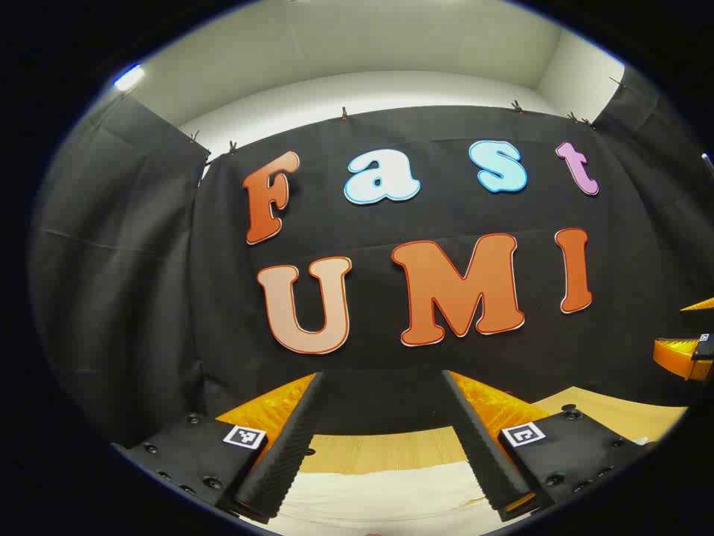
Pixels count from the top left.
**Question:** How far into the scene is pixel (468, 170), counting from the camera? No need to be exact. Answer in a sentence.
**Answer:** It's roughly 62 cm from the lens.

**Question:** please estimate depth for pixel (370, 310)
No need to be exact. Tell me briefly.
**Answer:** Roughly 64 cm.

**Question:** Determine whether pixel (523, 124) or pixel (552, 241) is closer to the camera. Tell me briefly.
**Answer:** pixel (552, 241)

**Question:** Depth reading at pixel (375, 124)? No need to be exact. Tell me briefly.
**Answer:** Approximately 69 cm.

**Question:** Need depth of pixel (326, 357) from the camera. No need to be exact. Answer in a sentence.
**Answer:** It's roughly 66 cm from the lens.

